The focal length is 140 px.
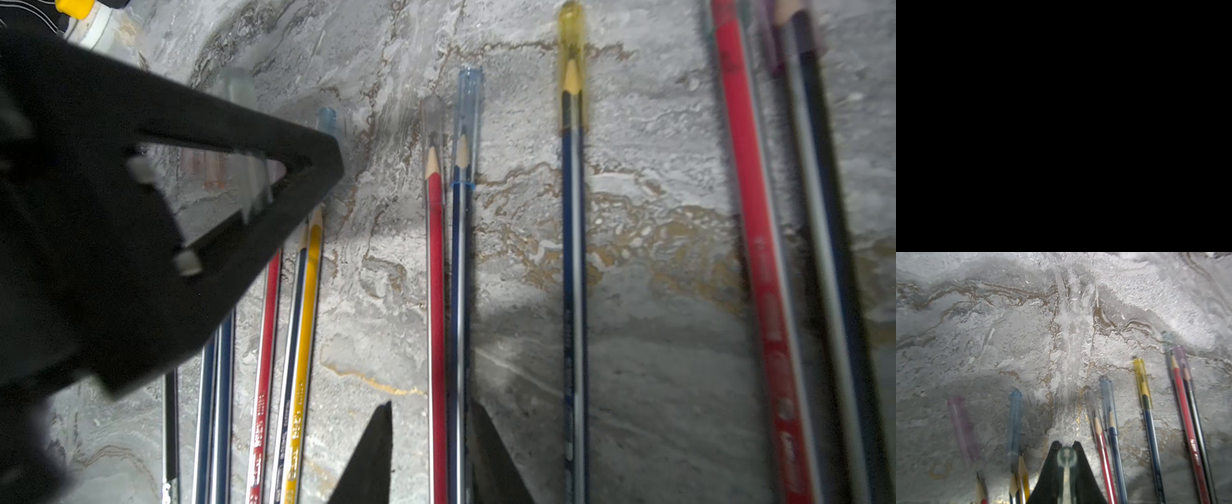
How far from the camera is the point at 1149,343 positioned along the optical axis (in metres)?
0.145

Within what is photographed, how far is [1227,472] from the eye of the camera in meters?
0.153

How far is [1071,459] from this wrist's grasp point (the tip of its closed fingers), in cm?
2.0

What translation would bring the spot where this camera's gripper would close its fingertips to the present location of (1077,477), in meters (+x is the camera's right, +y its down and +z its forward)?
(0.004, -0.003, -0.031)

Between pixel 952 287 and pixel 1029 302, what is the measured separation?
0.198ft

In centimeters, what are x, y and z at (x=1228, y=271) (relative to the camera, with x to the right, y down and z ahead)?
(22.3, -13.5, 17.7)

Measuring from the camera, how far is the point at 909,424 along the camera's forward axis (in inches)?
4.05

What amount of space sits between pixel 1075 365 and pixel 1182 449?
0.453 ft

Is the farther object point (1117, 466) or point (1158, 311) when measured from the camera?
point (1158, 311)

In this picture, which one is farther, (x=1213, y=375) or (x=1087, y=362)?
(x=1213, y=375)

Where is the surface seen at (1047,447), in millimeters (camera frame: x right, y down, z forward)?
(-13, 54, 119)

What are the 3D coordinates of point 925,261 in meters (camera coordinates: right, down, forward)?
(-0.109, -0.086, 0.110)

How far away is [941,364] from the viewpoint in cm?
10.8

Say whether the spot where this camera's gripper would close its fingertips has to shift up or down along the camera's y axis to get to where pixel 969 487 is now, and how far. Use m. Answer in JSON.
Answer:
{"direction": "down", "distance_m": 0.028}

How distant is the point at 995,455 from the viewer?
0.112 m

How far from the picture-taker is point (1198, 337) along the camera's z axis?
15.9 centimetres

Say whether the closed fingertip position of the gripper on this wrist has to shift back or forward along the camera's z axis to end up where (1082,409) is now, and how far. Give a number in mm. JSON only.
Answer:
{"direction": "forward", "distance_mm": 30}

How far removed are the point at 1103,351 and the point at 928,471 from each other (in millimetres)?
160

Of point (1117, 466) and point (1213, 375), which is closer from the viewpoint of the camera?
point (1117, 466)

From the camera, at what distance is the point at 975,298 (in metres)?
0.116

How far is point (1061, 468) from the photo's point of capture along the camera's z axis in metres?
0.077

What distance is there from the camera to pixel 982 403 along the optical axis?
0.368ft

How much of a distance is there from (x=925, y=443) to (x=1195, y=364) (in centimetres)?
26.0

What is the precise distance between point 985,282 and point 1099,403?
0.455 feet
